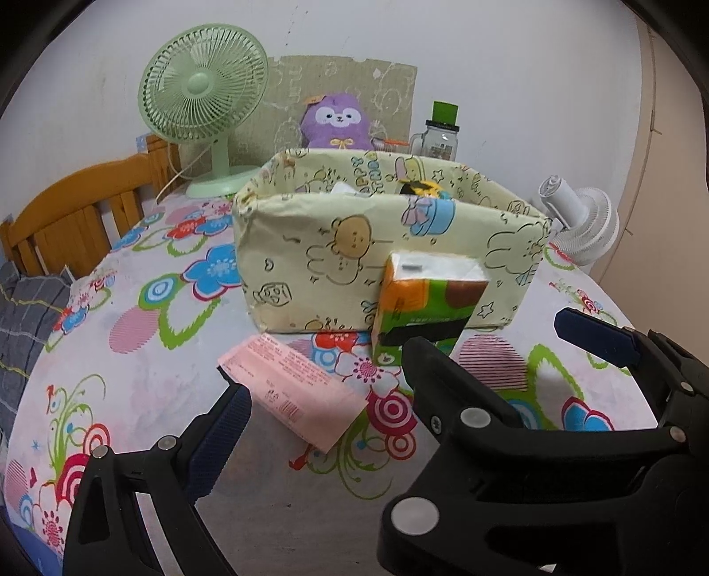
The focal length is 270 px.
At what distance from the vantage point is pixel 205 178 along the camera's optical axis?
0.44 meters

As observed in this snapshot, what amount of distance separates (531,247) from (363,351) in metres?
0.13

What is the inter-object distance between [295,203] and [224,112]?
35.8 centimetres

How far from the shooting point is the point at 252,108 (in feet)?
1.07

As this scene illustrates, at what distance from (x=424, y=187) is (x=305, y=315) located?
15.3 cm

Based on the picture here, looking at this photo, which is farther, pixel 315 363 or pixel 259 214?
pixel 315 363

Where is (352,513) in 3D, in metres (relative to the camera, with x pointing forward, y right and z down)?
(0.103, -0.002, 0.096)

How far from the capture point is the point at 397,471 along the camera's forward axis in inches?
4.75

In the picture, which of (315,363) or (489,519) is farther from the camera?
(315,363)

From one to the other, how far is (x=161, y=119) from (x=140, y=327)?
34.1 centimetres

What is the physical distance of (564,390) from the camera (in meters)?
0.16

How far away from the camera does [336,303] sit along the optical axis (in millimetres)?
164

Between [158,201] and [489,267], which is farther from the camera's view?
[158,201]

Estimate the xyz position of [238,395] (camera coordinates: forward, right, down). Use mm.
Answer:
(99, -48, 34)

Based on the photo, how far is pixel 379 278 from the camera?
0.497 feet

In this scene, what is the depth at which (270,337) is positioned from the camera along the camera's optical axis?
17.4 cm

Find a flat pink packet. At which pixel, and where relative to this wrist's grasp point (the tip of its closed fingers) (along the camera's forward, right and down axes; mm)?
[293, 390], offset (9, -34, 9)

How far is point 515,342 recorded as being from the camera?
0.633ft
